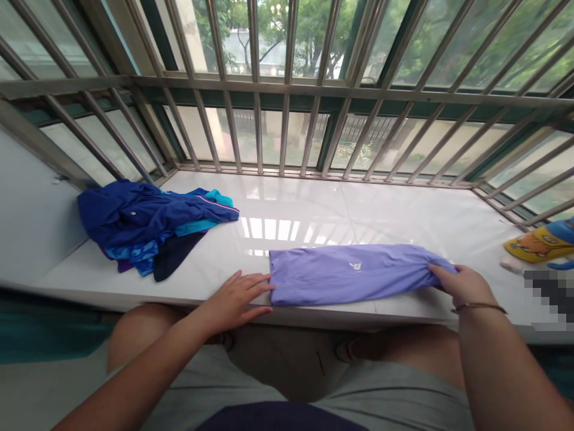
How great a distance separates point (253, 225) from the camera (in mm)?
1375

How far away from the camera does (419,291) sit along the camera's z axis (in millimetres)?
485

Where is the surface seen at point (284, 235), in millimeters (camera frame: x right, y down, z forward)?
(-21, 196, 1426)

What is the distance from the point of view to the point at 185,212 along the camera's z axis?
512mm

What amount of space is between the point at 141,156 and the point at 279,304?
0.833m

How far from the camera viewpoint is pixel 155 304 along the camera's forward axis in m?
0.522

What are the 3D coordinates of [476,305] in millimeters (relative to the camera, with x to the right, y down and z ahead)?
(327, 204, 336)

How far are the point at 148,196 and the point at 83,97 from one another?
34.8 cm

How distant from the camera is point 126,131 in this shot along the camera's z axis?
0.595 m

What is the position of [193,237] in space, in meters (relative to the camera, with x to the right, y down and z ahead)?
(-0.281, 0.087, 0.554)

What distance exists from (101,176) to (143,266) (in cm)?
116.2

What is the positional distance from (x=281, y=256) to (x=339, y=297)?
18.9 cm

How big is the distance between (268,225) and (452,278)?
3.532 feet

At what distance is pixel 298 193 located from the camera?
98.8 cm

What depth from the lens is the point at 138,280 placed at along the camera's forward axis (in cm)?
47.5

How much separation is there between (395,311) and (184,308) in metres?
0.562

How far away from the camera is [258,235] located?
4.951 feet

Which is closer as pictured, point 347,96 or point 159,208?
point 159,208

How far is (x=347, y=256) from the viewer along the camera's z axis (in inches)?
21.45
